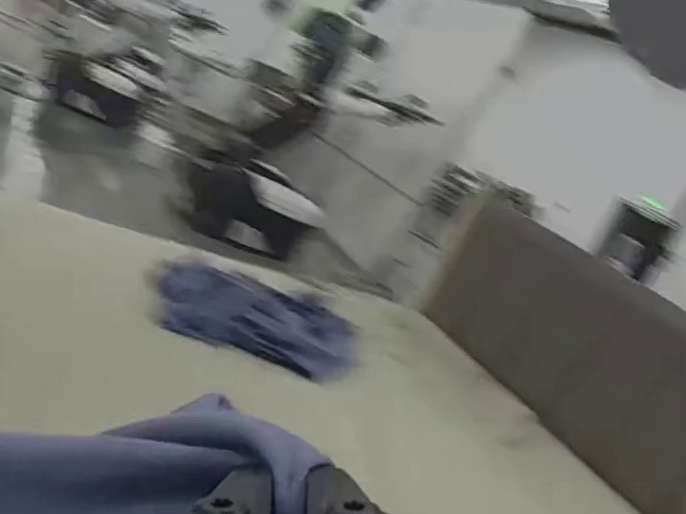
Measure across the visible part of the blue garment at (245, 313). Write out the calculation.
Real size ~ 33.0 cm
Endpoints: (157, 283), (354, 350)
Size in the image = sqrt((354 - 157)**2 + (350 - 283)**2) = 208 px
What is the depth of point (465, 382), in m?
1.075
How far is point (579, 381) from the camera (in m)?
1.011
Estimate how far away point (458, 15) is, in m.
3.205
